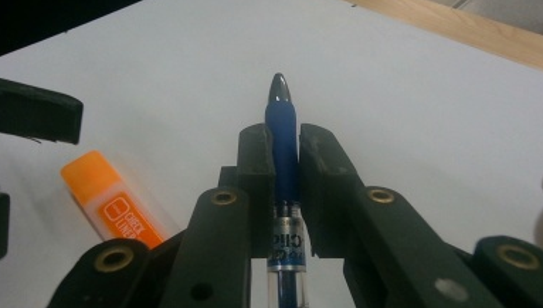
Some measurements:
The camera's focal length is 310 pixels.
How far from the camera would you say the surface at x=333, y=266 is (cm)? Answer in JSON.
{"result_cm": 16.2}

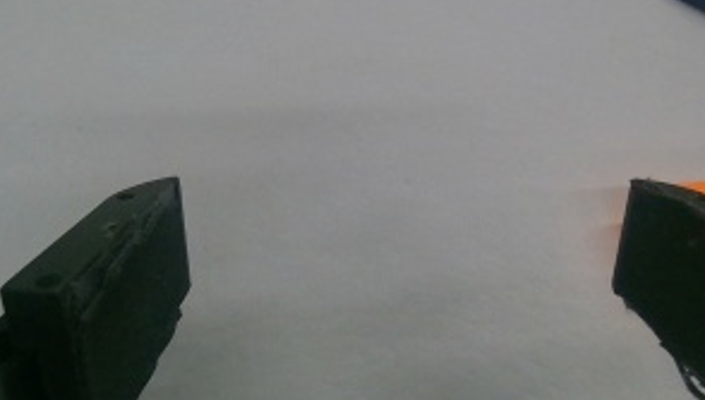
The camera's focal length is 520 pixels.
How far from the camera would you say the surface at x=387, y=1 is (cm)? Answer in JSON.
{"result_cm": 19.1}

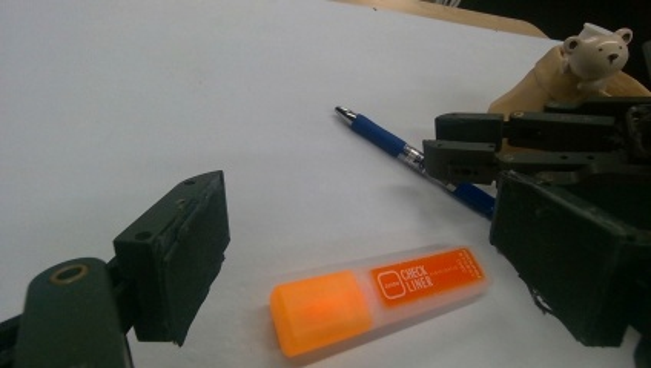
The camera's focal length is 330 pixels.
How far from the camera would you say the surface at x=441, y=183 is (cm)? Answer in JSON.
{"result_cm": 22.6}

